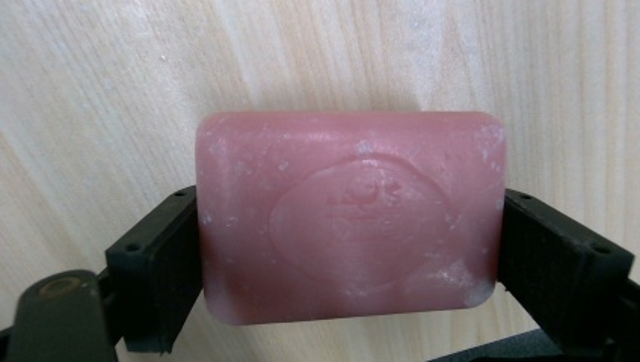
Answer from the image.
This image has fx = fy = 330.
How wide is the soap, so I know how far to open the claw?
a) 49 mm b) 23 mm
a)
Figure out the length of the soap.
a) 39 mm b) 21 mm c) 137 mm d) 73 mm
d)
